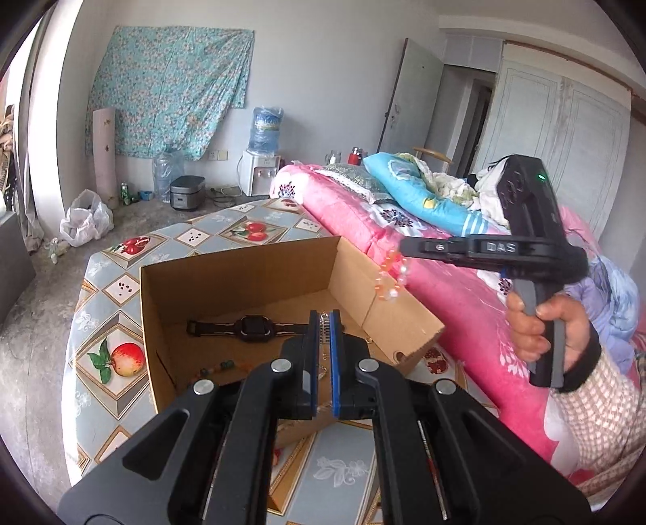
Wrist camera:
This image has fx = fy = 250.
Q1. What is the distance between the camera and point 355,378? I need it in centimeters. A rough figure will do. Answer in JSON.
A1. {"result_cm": 7}

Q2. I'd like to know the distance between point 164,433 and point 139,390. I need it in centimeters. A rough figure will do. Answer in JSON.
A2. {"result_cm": 26}

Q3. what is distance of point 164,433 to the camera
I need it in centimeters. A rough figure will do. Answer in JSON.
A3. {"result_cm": 4}

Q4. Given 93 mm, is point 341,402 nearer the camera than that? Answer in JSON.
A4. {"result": true}

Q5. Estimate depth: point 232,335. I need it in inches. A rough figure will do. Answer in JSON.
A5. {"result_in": 12}

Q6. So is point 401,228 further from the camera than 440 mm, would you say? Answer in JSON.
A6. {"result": true}

